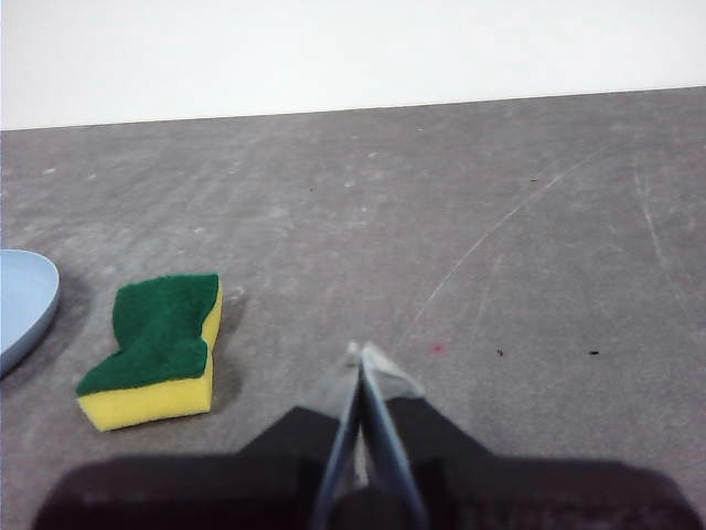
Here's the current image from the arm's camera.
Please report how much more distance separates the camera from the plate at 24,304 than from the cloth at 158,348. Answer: ~10.3 cm
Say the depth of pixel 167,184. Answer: ~57.8 cm
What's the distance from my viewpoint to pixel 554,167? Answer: ~51.9 cm
